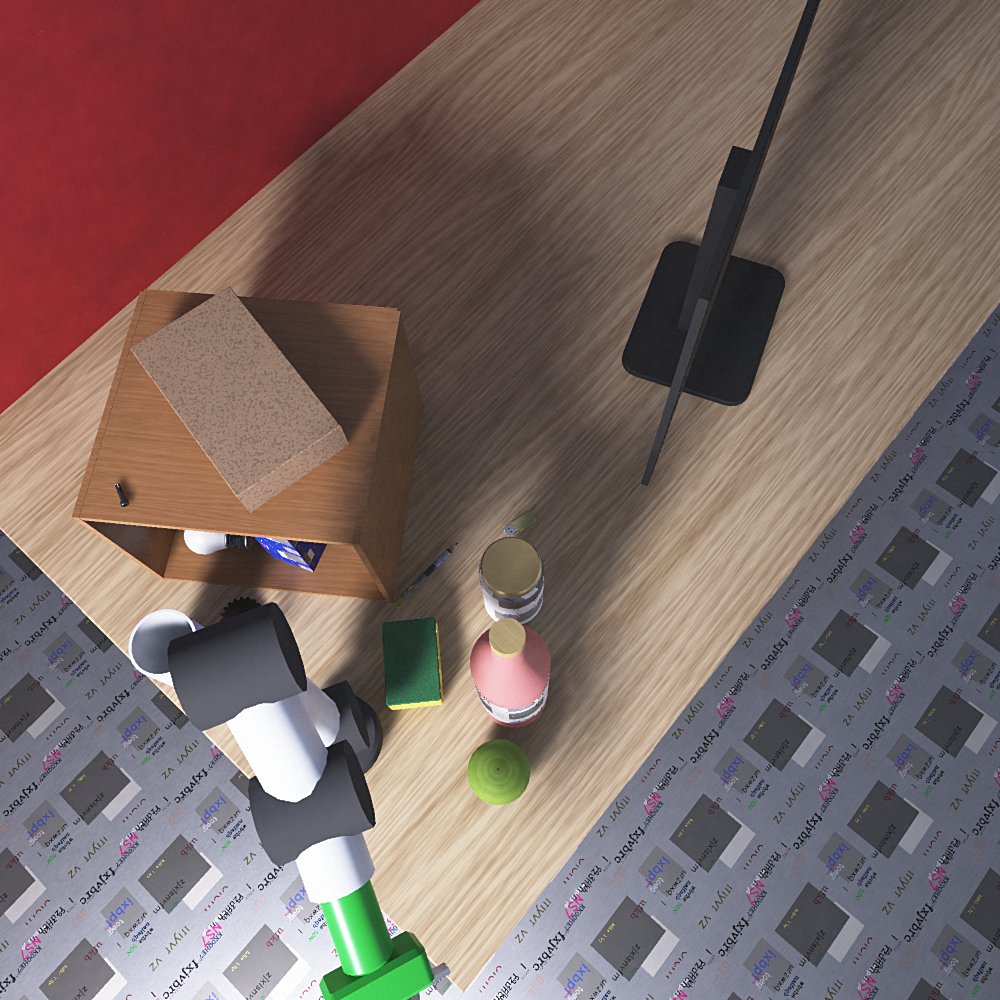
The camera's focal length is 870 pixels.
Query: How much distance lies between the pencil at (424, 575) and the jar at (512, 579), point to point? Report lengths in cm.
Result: 17.3
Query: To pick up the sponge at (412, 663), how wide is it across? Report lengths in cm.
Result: 6.2
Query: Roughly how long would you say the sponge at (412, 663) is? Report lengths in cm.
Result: 9.7
